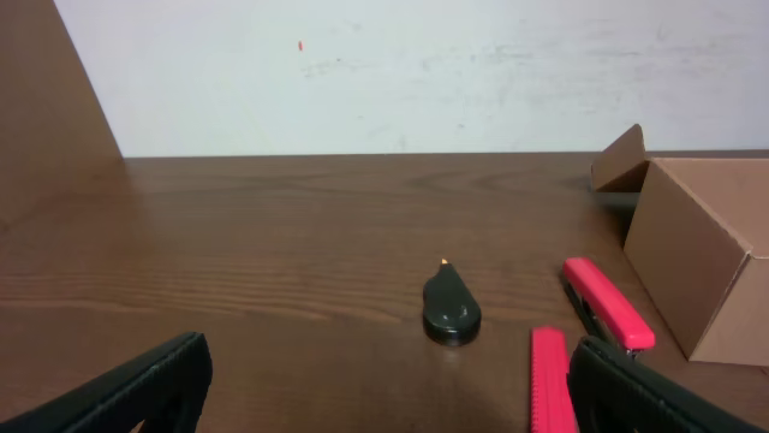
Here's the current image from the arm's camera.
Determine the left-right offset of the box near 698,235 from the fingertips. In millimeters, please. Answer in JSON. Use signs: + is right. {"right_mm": 220}
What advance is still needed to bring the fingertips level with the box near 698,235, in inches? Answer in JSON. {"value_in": 6.6}
